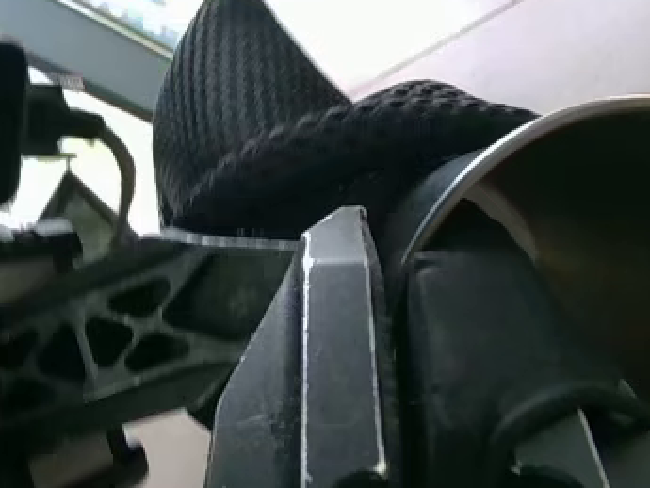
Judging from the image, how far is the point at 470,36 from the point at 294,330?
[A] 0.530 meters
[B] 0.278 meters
[B] 0.278 meters
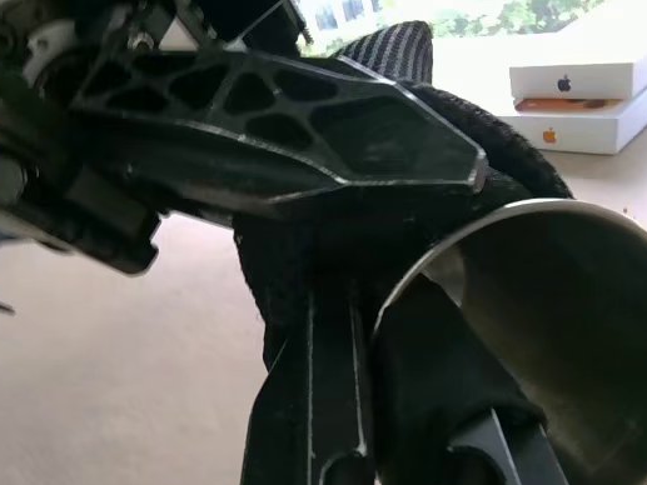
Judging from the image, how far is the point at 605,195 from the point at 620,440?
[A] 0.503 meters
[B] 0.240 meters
[B] 0.240 meters
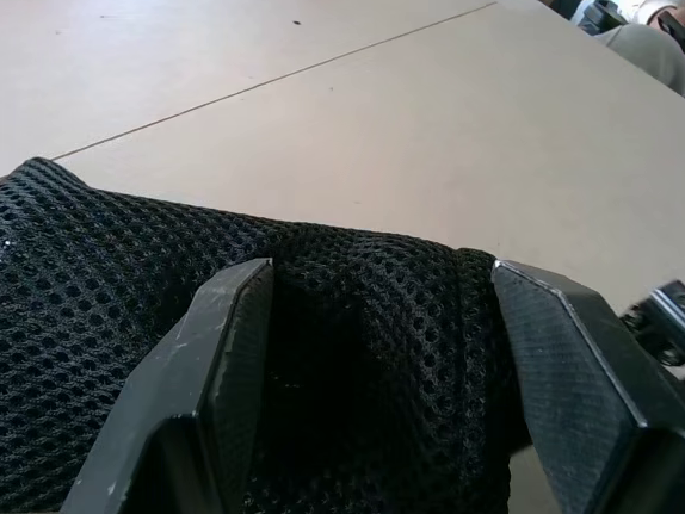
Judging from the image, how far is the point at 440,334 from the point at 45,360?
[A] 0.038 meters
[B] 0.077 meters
[B] 0.077 meters
